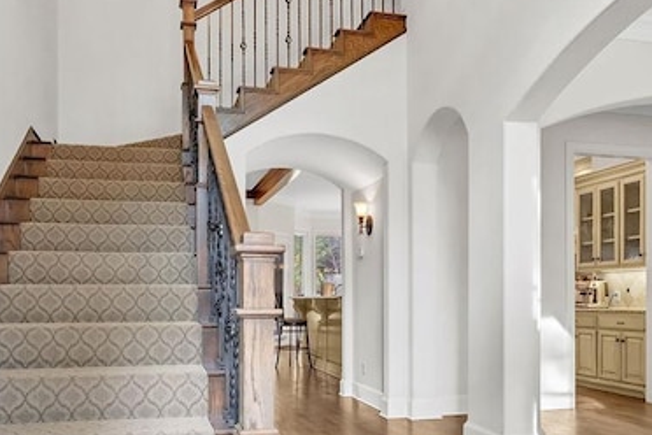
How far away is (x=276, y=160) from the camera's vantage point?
7.20 metres

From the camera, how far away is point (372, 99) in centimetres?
646

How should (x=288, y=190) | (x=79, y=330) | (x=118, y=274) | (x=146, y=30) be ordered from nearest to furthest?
(x=79, y=330) < (x=118, y=274) < (x=146, y=30) < (x=288, y=190)

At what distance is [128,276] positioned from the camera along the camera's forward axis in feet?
14.0

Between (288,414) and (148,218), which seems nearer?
(148,218)

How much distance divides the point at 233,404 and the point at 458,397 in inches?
153

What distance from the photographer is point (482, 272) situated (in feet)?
16.7

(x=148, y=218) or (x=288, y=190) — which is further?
(x=288, y=190)

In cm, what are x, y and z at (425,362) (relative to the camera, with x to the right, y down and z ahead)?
(83, 121, 646)

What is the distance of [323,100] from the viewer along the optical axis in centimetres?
635

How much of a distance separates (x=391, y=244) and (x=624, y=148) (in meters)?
2.54

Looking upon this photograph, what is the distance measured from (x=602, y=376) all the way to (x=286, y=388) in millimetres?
3319

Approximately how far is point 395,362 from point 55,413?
12.2 ft

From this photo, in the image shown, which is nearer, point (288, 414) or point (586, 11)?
point (586, 11)

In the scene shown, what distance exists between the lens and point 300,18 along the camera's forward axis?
816 cm

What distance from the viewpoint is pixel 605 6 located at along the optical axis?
3513mm

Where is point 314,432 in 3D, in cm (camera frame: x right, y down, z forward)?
(-8, 156, 569)

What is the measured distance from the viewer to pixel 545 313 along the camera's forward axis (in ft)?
23.0

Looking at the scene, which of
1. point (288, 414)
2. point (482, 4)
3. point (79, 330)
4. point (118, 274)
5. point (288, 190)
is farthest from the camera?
point (288, 190)

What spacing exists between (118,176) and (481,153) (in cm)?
252

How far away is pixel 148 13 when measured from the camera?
26.0 feet

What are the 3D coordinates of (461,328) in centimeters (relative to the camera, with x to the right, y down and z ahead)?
(117, 96, 665)

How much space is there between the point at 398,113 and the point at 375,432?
259 cm
